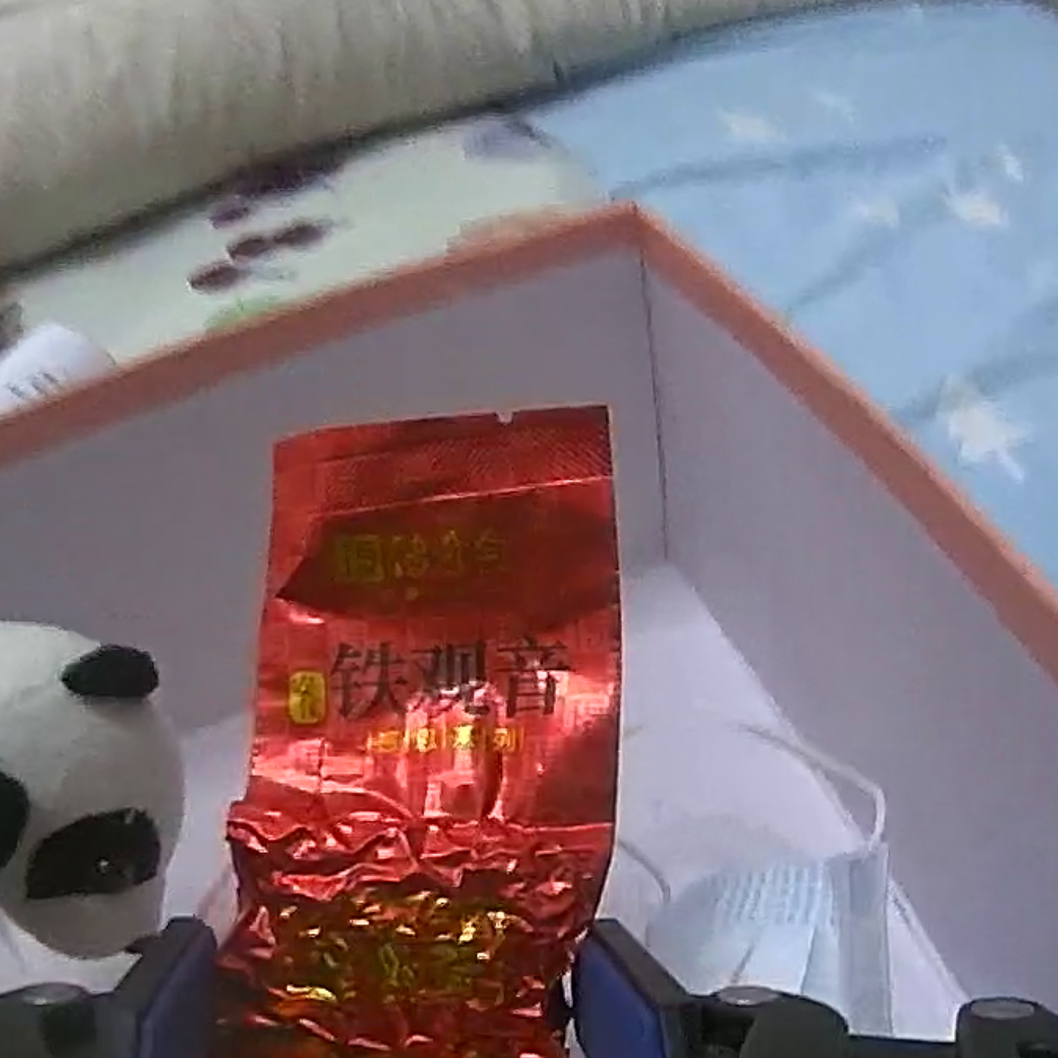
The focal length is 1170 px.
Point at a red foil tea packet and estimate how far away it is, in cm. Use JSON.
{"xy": [434, 776], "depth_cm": 15.3}
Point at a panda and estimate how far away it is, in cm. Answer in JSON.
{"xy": [43, 776], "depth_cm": 18.6}
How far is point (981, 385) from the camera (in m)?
0.360
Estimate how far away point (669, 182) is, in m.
0.477
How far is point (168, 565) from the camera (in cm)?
28.9
